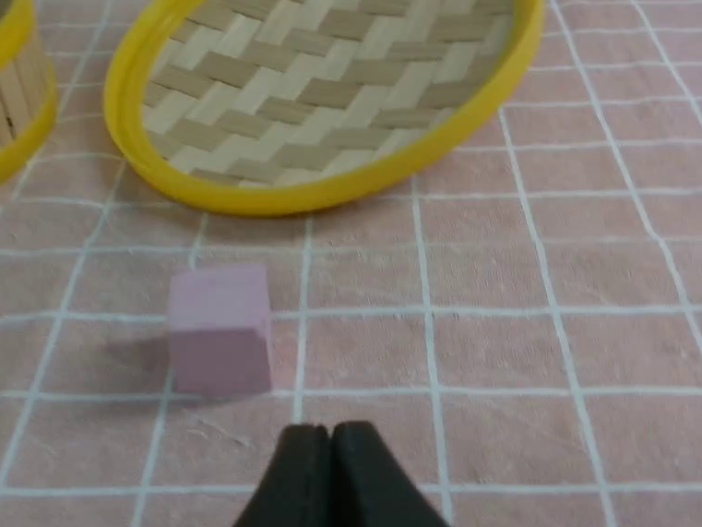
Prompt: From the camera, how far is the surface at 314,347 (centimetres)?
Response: roughly 31.2cm

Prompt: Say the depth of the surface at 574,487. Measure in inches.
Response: roughly 10.4in

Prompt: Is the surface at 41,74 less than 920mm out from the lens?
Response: yes

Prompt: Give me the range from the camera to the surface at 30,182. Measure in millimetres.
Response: roughly 401mm

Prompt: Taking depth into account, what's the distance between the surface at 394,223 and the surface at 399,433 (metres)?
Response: roughly 0.116m

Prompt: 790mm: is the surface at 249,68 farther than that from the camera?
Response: no

